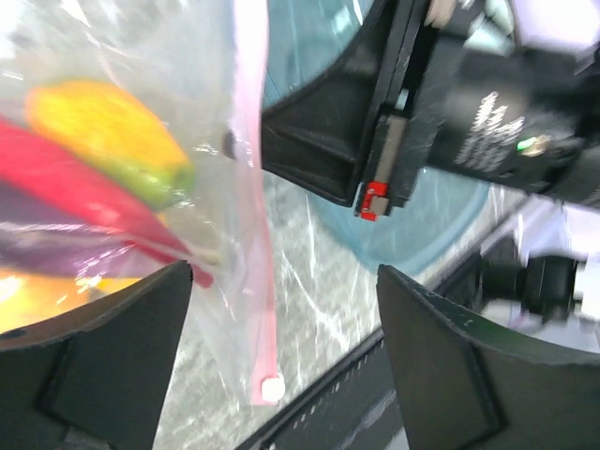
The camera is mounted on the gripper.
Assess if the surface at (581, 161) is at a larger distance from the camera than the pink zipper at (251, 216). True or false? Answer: false
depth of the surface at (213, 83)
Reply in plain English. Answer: By my estimate, the surface at (213, 83) is 14 in from the camera.
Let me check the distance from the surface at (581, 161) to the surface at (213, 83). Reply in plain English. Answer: A straight line from the surface at (581, 161) to the surface at (213, 83) would be 12 in long.
